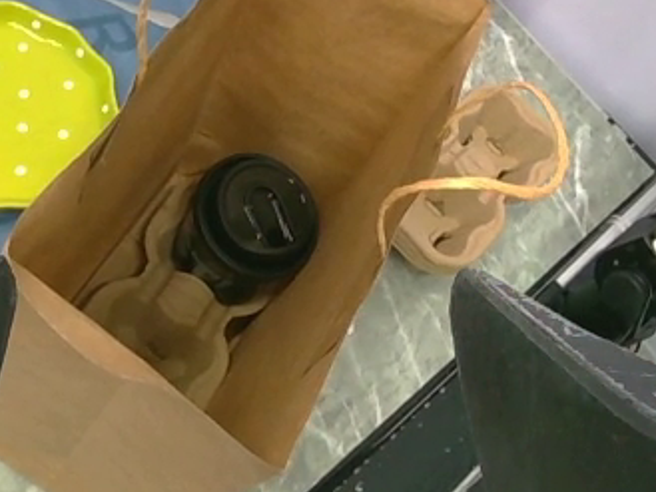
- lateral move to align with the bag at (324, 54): right by 4 cm
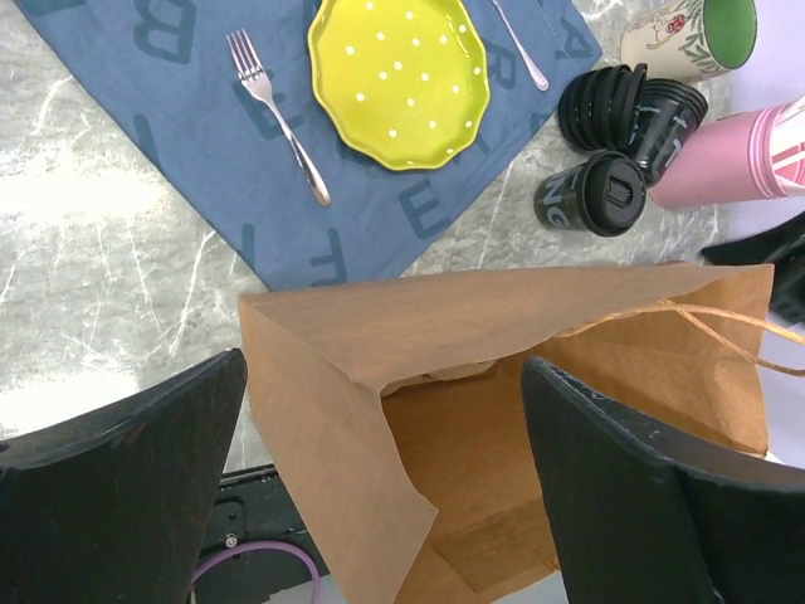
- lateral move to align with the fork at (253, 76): left by 13 cm
